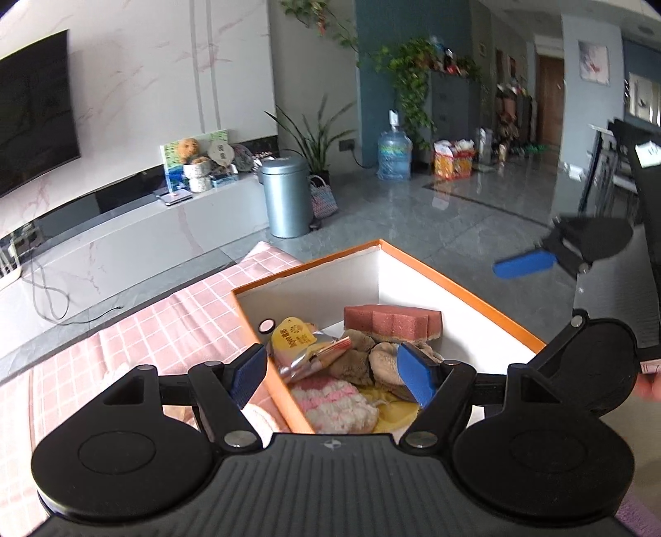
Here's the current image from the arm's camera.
Width across the grey bin, please. Measure in meters. Leave out the unit.
0.236
Which of the tablecloth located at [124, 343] and the red sponge is the camera farther from?
tablecloth
What depth does the camera see the TV console at (meters)? Leave out the unit.
1.204
